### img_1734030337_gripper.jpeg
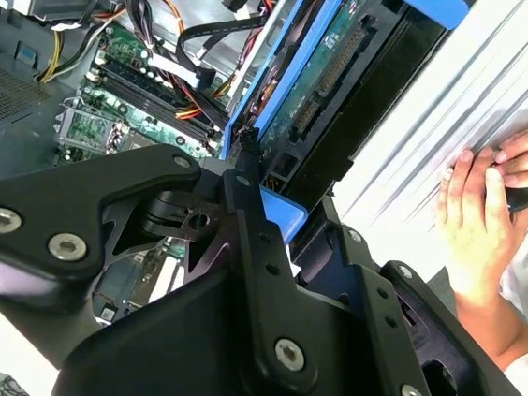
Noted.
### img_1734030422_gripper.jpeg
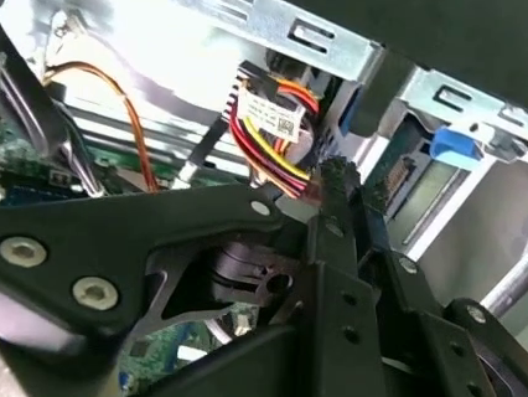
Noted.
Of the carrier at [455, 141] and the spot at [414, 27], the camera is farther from the carrier at [455, 141].
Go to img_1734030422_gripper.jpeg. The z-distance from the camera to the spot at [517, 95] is 14 centimeters.
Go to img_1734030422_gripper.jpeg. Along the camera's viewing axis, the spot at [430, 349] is 9 centimeters out.
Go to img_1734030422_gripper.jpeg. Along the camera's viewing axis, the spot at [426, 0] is 12 centimeters out.
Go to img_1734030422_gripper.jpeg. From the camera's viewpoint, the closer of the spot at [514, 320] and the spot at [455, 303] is the spot at [455, 303].
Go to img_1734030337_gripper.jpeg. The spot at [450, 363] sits 9 centimeters from the camera.
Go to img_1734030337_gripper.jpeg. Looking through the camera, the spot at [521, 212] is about 44 centimeters away.
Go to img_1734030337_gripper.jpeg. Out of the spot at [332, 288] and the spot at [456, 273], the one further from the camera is the spot at [456, 273].
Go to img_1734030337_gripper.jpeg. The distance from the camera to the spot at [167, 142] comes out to 44 centimeters.
